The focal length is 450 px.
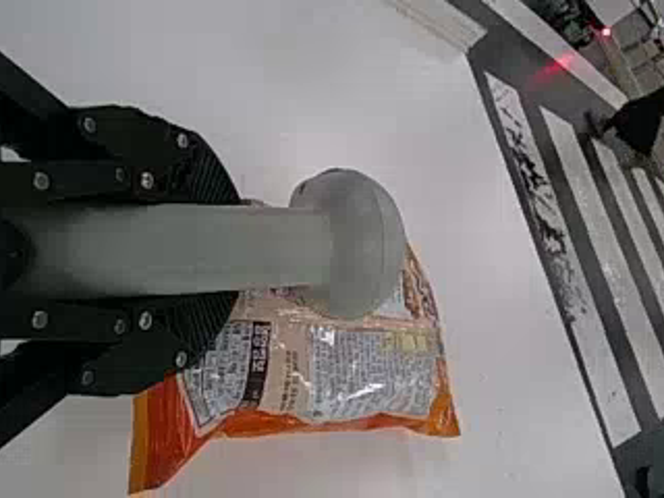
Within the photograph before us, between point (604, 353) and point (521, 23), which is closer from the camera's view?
point (604, 353)

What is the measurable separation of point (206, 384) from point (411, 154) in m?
0.36

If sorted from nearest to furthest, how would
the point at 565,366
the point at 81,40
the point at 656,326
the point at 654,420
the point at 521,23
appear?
the point at 81,40
the point at 565,366
the point at 654,420
the point at 656,326
the point at 521,23

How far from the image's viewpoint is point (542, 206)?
2.55 m

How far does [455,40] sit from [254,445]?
0.66 meters

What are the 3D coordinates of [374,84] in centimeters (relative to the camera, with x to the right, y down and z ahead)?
(4.9, -18.8, 50.9)

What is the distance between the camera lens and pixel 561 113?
11.459 feet

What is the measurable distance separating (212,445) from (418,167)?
0.35 metres

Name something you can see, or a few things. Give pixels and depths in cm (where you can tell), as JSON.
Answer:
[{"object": "orange bag", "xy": [366, 378], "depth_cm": 27.0}, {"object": "scanner", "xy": [351, 243]}]

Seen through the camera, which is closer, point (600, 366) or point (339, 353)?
point (339, 353)

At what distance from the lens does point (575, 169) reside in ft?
10.44

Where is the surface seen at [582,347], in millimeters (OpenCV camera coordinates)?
(1285, 508, 2193)

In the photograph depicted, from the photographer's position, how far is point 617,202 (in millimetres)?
3545

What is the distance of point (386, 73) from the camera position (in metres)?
0.54

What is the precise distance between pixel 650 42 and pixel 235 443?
7.93 m

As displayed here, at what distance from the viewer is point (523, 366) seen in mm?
472

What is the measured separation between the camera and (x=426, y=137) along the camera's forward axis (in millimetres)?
533

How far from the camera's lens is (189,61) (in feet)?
1.19
